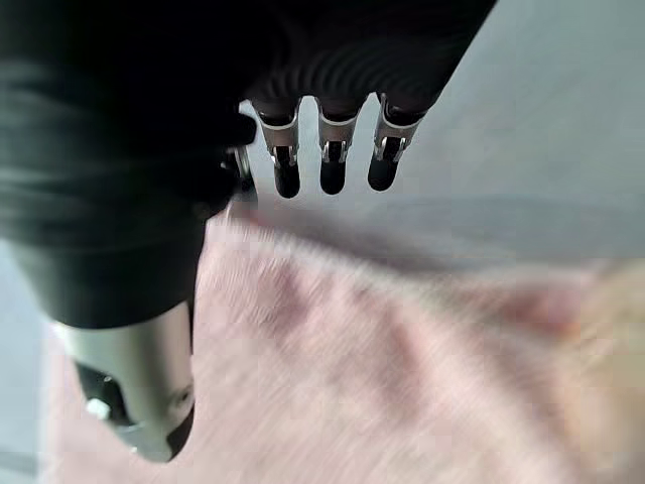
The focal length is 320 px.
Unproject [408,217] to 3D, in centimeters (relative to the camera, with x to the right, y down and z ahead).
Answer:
(8.9, -3.4, 27.6)

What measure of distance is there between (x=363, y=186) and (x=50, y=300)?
24.6 centimetres

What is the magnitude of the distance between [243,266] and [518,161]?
0.25m

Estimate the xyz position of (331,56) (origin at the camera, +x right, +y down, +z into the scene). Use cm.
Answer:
(0.5, -4.1, 6.7)

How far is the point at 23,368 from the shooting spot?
0.34 meters

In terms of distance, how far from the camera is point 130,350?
0.07 meters

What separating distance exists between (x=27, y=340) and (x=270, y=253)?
0.28 m

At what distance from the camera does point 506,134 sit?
0.26 meters

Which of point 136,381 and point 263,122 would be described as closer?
point 136,381

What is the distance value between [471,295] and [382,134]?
198 mm

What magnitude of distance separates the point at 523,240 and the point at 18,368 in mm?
509

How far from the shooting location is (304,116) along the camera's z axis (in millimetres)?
273

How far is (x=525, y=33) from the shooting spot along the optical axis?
0.24 metres

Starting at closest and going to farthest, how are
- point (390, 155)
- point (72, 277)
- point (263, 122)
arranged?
point (72, 277) → point (263, 122) → point (390, 155)

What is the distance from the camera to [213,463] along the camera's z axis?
261 mm

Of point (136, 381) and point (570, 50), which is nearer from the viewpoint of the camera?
point (136, 381)

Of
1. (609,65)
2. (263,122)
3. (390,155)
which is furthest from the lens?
(609,65)

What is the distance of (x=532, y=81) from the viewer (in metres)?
0.25

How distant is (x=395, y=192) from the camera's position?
27.5 cm

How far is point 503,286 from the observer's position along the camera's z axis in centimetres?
27.5

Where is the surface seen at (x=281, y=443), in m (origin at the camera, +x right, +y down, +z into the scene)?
(-0.019, 0.148, 0.255)

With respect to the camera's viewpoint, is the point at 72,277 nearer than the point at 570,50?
Yes

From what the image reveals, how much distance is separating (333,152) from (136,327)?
0.12m
